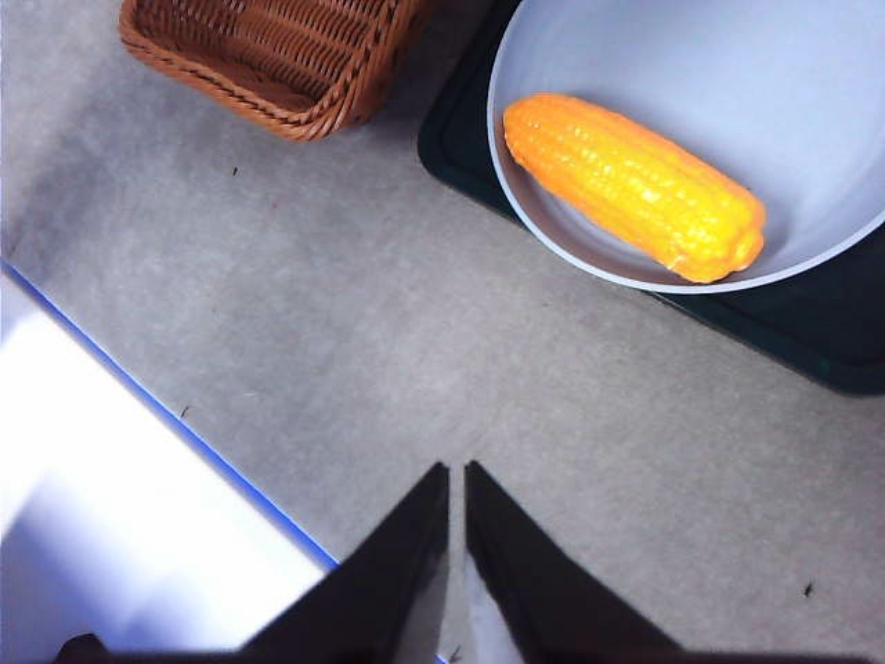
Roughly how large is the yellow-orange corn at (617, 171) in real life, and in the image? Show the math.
True size: about 13.5 cm
Opposite edges: (510, 105), (756, 258)
Apparent size = sqrt((756 - 510)^2 + (258 - 105)^2) = 290 px
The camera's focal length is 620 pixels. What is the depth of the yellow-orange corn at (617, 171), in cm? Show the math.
Depth = focal length * true size / apparent size = 620 * 13.5 / 290 = 28.9 cm
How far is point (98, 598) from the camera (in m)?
0.399
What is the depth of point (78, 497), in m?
0.421
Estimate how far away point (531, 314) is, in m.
0.324
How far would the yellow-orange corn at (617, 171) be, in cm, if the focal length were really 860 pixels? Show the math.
Depth = focal length * true size / apparent size = 860 * 13.5 / 290 = 40.0 cm
